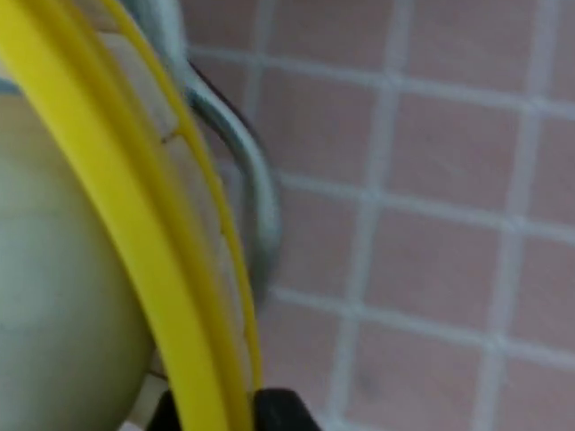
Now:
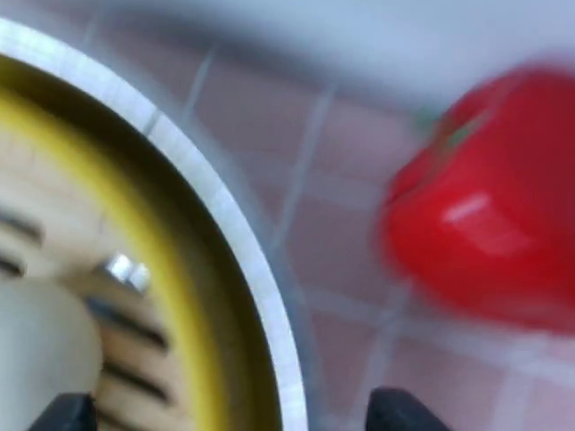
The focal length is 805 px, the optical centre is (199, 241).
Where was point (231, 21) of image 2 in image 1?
out of view
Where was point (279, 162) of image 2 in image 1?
out of view
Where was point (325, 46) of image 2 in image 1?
out of view
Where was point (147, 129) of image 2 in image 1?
out of view
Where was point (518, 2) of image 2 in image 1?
out of view
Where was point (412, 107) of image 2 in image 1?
out of view
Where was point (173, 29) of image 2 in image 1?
out of view
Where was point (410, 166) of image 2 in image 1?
out of view
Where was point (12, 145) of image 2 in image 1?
out of view
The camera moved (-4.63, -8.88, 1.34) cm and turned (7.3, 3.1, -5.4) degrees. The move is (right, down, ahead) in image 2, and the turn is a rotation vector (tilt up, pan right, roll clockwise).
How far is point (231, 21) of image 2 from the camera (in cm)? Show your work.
Same point in image 1: out of view, so can't triangulate
Depth by eye: about 29.0 cm
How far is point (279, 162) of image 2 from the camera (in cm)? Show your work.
Same point in image 1: out of view, so can't triangulate
Depth by eye: about 30.1 cm
